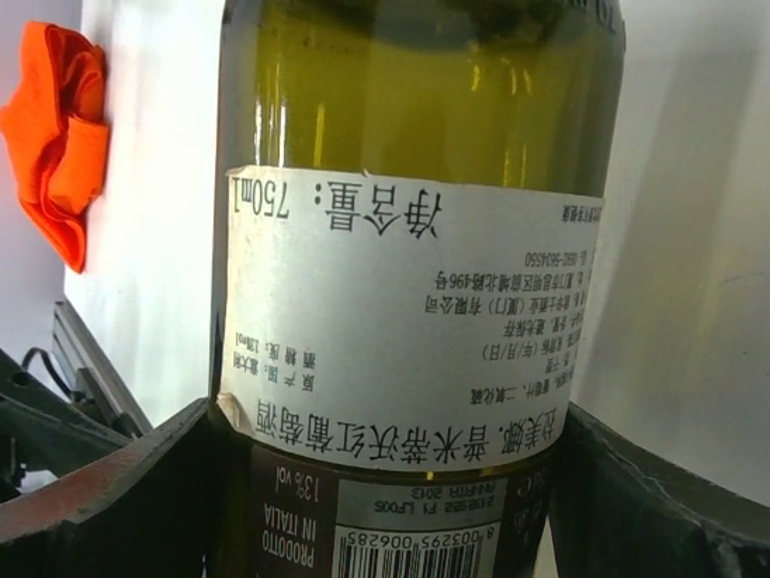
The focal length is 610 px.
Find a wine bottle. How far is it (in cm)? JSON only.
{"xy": [419, 111], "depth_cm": 8.5}
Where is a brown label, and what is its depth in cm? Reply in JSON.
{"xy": [394, 559], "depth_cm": 10.0}
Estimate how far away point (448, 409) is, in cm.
9.5
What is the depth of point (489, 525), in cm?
10.4
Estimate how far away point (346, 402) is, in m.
0.09
